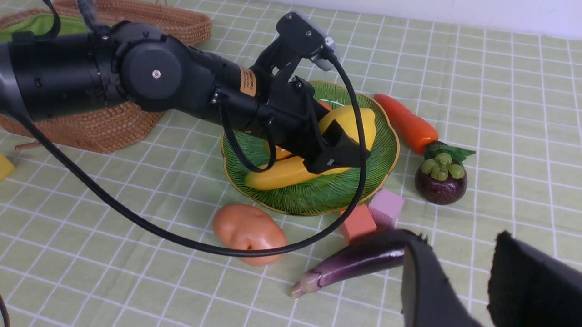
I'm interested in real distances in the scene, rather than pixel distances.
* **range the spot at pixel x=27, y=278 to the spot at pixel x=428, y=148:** 545mm
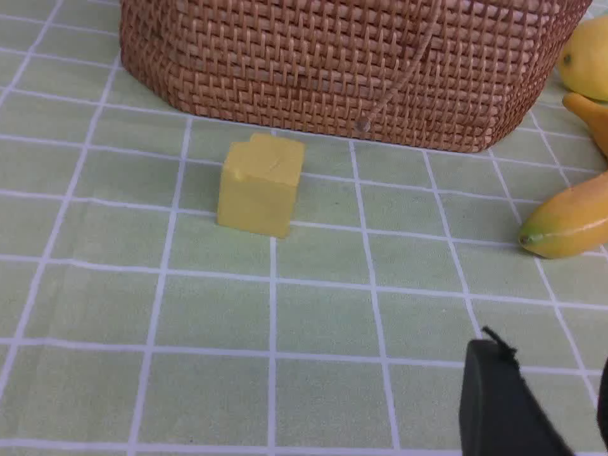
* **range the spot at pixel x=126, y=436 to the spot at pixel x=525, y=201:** 263mm
